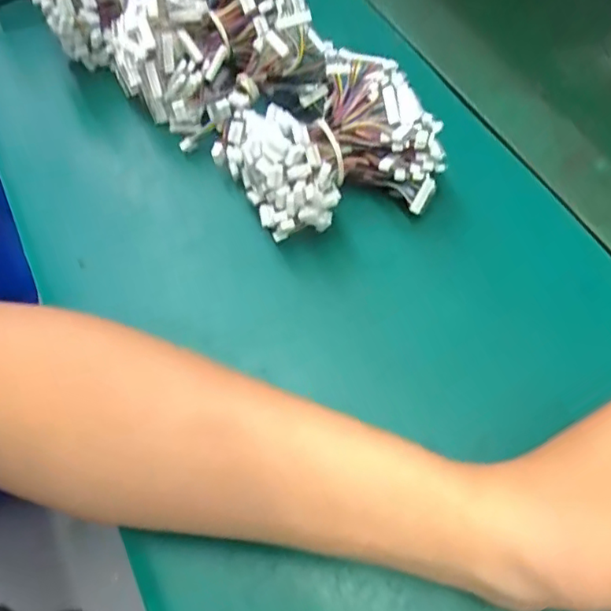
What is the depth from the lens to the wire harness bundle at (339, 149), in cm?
34.0
